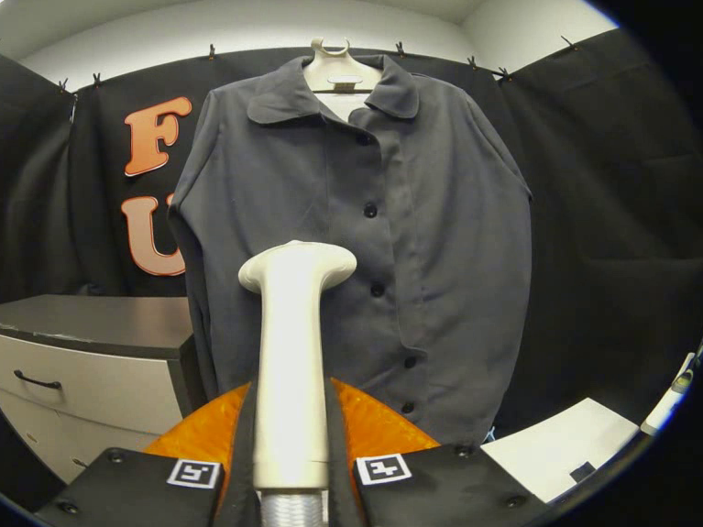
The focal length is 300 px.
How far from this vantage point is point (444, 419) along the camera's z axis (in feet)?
1.154

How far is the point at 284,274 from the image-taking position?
0.172 m

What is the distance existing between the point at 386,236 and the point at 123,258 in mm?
1006

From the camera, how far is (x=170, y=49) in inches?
35.22

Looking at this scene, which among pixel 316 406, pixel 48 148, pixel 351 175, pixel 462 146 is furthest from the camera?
pixel 48 148

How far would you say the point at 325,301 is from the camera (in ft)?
1.049

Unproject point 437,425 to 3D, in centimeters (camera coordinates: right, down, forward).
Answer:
(13.4, 25.5, 35.1)

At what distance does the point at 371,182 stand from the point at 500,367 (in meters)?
0.326

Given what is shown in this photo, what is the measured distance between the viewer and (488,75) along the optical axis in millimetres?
1185

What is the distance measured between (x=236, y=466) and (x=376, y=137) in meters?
0.352

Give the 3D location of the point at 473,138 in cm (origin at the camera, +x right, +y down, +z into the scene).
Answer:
(18.5, -20.0, 37.5)

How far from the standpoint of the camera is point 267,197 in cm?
31.5

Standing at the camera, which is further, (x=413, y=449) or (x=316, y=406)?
(x=316, y=406)

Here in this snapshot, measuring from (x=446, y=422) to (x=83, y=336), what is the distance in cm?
50.4

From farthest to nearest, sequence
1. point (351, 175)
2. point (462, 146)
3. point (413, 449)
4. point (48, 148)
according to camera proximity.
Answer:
point (48, 148)
point (462, 146)
point (351, 175)
point (413, 449)

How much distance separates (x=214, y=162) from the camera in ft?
0.998

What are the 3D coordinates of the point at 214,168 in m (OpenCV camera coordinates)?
(-0.153, -0.128, 0.304)

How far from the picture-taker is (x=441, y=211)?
1.158ft

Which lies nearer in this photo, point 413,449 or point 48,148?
point 413,449

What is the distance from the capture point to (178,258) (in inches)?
33.38

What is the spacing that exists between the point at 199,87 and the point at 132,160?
43.5 centimetres

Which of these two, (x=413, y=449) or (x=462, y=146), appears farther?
(x=462, y=146)
